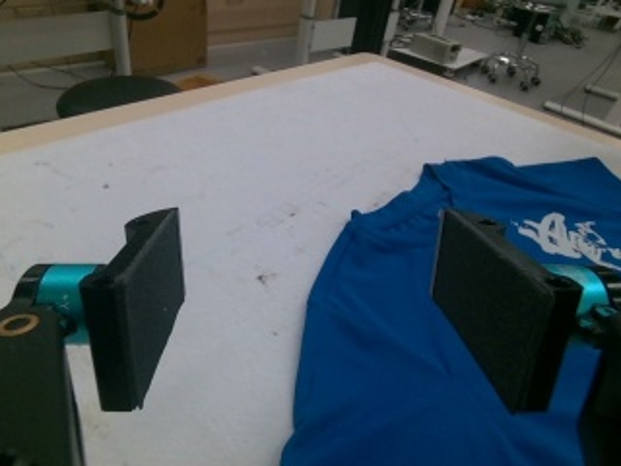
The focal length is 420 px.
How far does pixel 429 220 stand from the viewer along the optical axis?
1.144ft

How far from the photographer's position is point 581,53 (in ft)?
11.853

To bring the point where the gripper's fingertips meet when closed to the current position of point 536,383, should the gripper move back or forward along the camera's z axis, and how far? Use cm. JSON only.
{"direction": "back", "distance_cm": 3.6}

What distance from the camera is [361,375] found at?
0.227 meters

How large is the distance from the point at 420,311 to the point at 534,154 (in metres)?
0.323

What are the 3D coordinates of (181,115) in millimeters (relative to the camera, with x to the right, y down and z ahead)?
(-139, -126, 441)

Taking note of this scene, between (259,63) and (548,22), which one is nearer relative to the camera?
(259,63)

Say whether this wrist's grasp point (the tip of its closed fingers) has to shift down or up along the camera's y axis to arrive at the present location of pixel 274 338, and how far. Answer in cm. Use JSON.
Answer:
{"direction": "down", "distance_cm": 5.8}

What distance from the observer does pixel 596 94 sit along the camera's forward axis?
2.895 meters

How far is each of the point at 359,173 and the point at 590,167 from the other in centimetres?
26.4

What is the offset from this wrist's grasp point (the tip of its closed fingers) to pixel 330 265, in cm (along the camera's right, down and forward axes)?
(1.4, 2.0, 17.6)

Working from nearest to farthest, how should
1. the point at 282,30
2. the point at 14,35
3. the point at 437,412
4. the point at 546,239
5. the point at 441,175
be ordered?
the point at 437,412 < the point at 546,239 < the point at 441,175 < the point at 14,35 < the point at 282,30

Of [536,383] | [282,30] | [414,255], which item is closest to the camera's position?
[536,383]

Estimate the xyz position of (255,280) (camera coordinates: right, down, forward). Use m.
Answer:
(-0.036, 0.031, 0.270)

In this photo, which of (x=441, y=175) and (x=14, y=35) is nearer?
(x=441, y=175)

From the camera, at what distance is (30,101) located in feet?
5.842

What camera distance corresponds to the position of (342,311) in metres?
0.254

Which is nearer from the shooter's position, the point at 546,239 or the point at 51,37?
the point at 546,239

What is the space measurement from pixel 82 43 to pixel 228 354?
5.692 feet

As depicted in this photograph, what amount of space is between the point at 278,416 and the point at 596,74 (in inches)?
150.77

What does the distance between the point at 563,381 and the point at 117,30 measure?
183.6 cm

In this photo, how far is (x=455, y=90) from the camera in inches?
25.37

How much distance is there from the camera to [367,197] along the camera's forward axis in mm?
371

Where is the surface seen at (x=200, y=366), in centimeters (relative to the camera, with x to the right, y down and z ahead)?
(-5.8, 7.0, 21.6)

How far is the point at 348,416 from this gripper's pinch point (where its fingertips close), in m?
0.132

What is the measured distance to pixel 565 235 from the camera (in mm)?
368

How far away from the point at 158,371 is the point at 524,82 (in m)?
3.217
